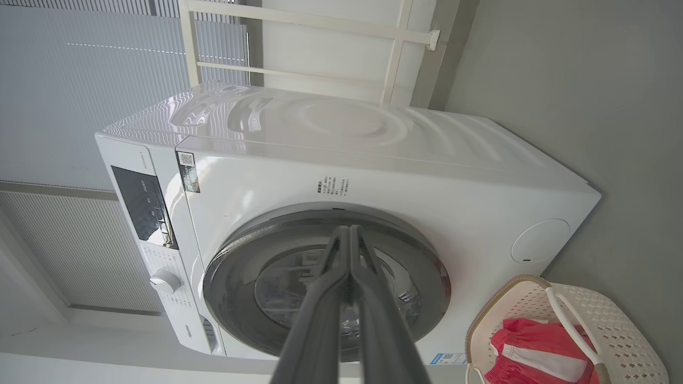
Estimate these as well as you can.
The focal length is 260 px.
What's the z-distance of point (161,176) from the camera? In centimeters, please.
=> 39.9 cm
From where the camera is, is point (453,190) the more distant one compared to point (541,259)?
=> No
distance from point (254,190) to point (161,176)? In centimeters, please.
=> 14.3 cm
What is the distance between the camera and point (467,304)? In centimeters, please.
=> 56.0 cm
